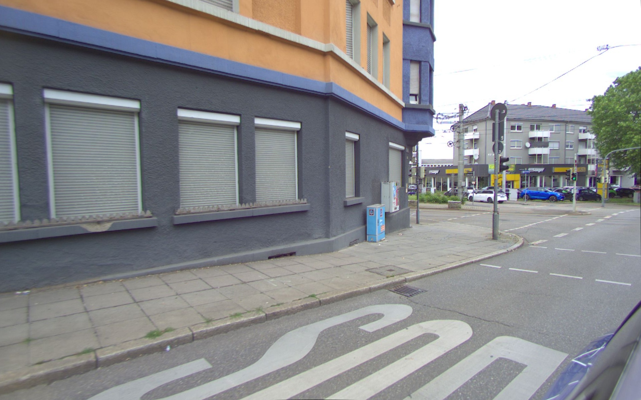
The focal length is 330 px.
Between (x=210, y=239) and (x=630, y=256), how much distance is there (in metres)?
10.1

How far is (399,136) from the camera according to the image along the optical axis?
13.5 m

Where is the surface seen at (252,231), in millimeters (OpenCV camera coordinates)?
(-1265, 677, 6630)

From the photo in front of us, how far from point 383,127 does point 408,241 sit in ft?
12.7

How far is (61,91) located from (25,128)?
66 centimetres

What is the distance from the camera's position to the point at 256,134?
6834 mm

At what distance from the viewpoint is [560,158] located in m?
59.1

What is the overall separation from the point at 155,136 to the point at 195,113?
0.83 m

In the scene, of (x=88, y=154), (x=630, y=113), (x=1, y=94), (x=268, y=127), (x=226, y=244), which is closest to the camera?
(x=1, y=94)

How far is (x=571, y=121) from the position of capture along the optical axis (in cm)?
5925

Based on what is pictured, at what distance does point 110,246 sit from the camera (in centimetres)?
502

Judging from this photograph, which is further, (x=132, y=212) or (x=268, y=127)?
(x=268, y=127)

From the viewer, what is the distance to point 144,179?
17.6ft

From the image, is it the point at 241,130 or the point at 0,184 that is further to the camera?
the point at 241,130

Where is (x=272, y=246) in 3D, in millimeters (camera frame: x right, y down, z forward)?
(-925, 1015, 6974)

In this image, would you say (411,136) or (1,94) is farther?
(411,136)

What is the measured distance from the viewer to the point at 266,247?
6877mm

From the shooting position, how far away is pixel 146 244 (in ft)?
17.6

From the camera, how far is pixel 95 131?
5033 mm

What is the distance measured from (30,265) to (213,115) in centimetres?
345

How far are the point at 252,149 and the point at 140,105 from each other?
6.74 ft

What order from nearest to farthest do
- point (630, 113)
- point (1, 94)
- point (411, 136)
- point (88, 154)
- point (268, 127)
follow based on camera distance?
point (1, 94), point (88, 154), point (268, 127), point (411, 136), point (630, 113)

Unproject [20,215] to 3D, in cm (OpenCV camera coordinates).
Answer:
(-400, 25, 449)
